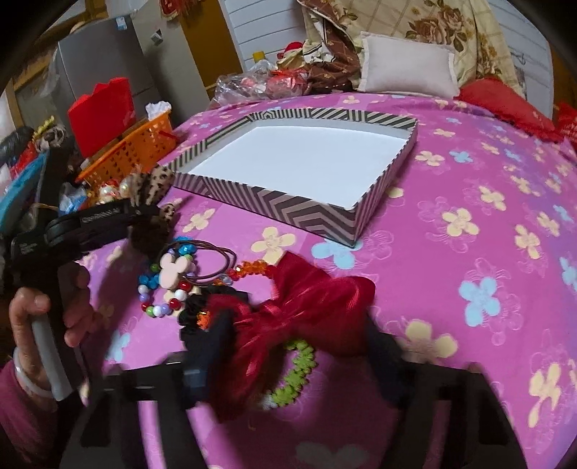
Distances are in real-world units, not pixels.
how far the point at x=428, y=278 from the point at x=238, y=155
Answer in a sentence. Taking depth into account, the point at x=428, y=278 and the point at x=238, y=155 are 32.5 centimetres apart.
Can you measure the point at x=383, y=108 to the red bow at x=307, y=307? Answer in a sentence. Taking depth into account, the point at x=383, y=108 and the red bow at x=307, y=307 are 43.8 centimetres apart.
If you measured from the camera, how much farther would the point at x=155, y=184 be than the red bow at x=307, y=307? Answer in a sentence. The additional distance from the camera to the point at x=155, y=184, beyond the red bow at x=307, y=307, is 11.7 centimetres.
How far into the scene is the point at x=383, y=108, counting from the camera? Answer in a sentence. By my estimate, the point at x=383, y=108 is 34.6 centimetres from the camera.
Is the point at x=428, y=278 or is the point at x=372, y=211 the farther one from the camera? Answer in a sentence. Of the point at x=428, y=278 and the point at x=372, y=211, the one with the larger depth is the point at x=372, y=211.
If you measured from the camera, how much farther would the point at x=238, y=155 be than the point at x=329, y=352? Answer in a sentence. Seen from the camera, the point at x=238, y=155 lies further off than the point at x=329, y=352 by about 21.6 centimetres.
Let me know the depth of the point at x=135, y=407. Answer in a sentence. The z-distance from the camera to the point at x=135, y=407 is 5.1 centimetres.
